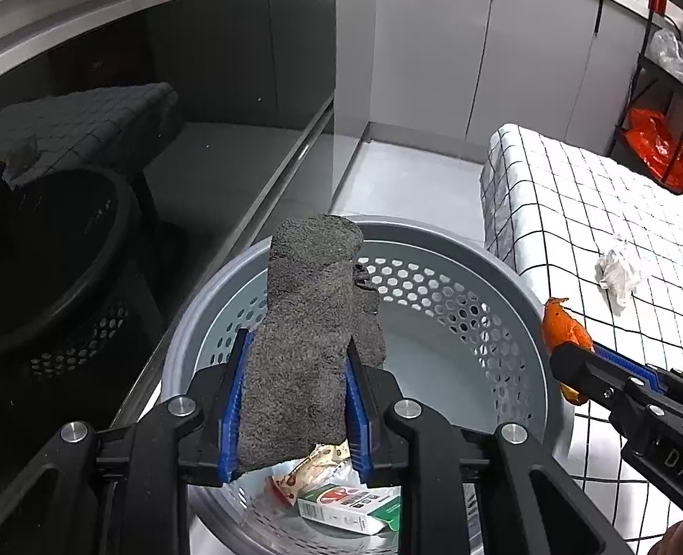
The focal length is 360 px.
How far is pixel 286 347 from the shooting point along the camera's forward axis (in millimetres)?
105

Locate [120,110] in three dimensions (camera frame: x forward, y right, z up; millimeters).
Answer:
(172, -134, 103)

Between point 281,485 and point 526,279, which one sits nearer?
point 526,279

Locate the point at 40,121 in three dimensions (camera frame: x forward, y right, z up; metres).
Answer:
(0.118, -0.149, 0.077)

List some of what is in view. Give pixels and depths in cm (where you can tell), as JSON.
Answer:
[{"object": "dark grey scouring cloth", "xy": [311, 326], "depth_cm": 11.3}, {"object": "red bag", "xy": [662, 151]}, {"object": "peel", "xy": [565, 326], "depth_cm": 14.9}, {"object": "grey perforated bin", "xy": [416, 228], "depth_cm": 28.1}]

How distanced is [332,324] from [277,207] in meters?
0.41

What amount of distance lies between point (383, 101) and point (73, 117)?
1.14 metres

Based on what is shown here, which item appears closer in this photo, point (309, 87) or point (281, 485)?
point (281, 485)

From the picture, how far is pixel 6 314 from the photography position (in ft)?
0.43

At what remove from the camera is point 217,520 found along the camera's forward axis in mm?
139

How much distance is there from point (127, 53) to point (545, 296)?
36.2 centimetres

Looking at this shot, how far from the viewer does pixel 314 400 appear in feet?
0.32

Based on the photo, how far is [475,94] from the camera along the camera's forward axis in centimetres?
100.1

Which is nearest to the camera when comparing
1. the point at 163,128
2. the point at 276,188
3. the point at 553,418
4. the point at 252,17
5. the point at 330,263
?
the point at 330,263

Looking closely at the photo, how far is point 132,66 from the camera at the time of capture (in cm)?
16.6

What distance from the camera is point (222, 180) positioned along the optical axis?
32.7 centimetres

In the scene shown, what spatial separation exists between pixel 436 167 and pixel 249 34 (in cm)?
99.1

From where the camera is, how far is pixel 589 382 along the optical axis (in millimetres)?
121
